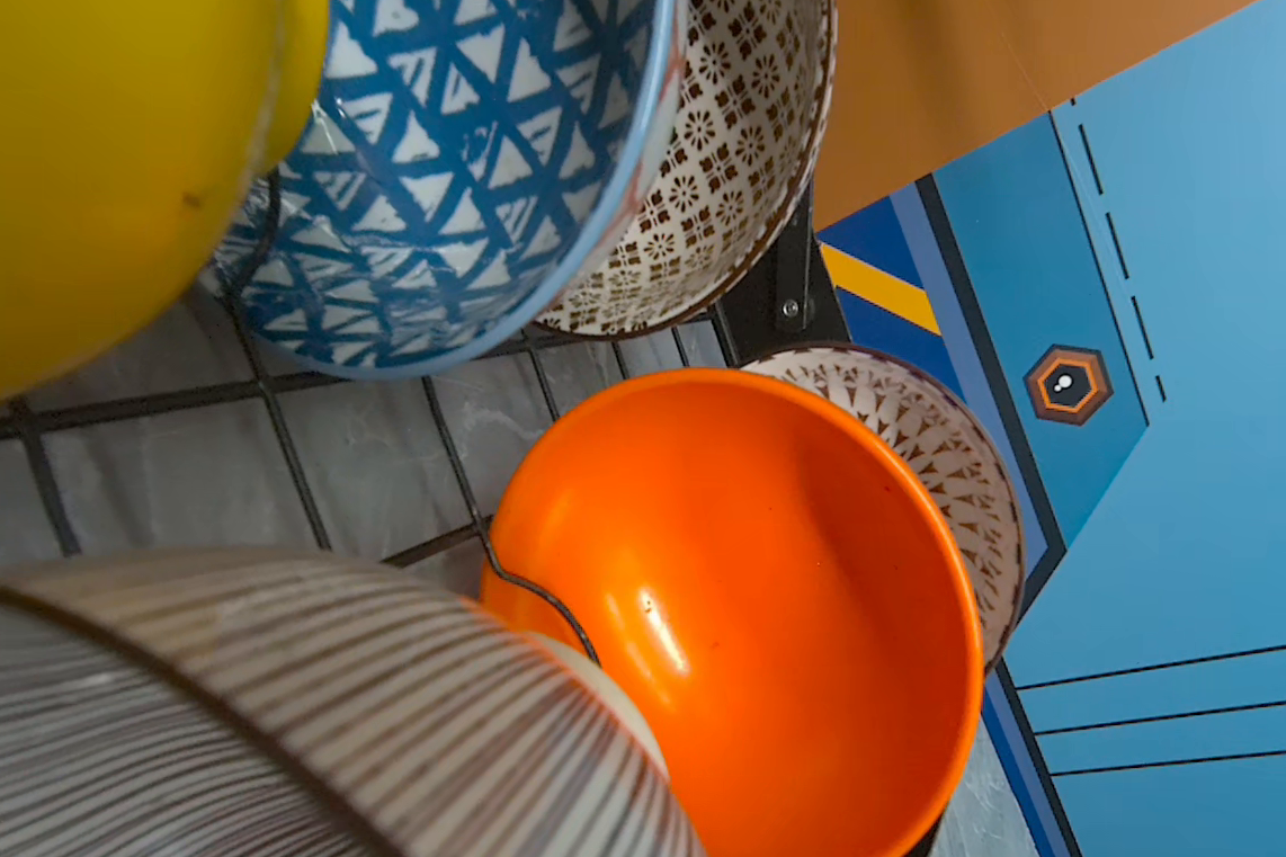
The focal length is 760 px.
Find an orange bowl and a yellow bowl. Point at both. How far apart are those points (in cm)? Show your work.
Orange bowl: at (735, 535), depth ≈ 18.6 cm
Yellow bowl: at (8, 38), depth ≈ 6.0 cm
Gap across the image ≈ 7.1 cm
Depth gap = 18.6 - 6.0 = 12.6 cm
Total distance = √(gap across the image² + depth gap²) = √(7.1² + 12.6²) = 14.5 cm
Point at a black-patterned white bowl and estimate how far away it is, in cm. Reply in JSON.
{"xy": [735, 169], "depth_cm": 18.3}
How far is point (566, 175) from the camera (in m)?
0.127
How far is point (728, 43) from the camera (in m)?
0.176
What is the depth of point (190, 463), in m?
0.147
